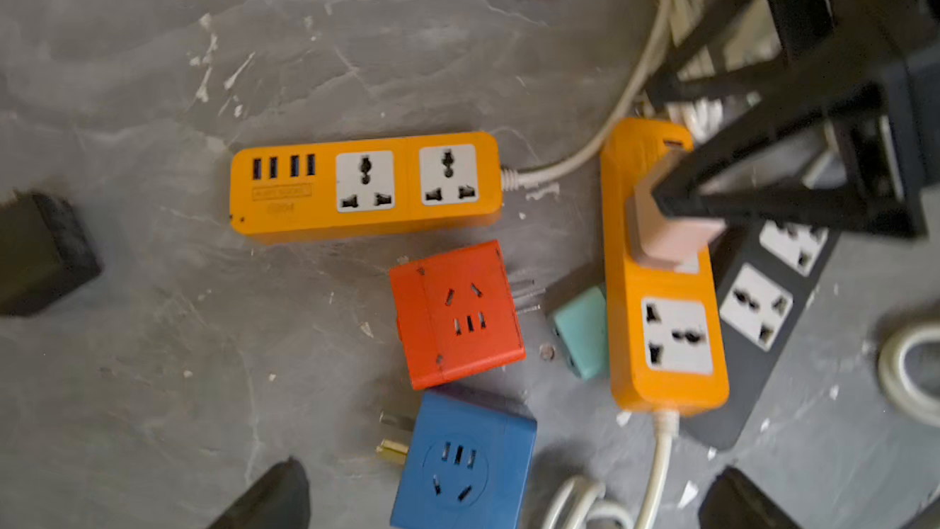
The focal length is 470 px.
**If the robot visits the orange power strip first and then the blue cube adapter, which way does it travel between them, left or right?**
left

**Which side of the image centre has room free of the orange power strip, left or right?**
left

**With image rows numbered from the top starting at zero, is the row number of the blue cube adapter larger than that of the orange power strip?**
yes

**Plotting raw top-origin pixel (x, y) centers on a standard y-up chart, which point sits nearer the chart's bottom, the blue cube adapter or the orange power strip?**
the orange power strip

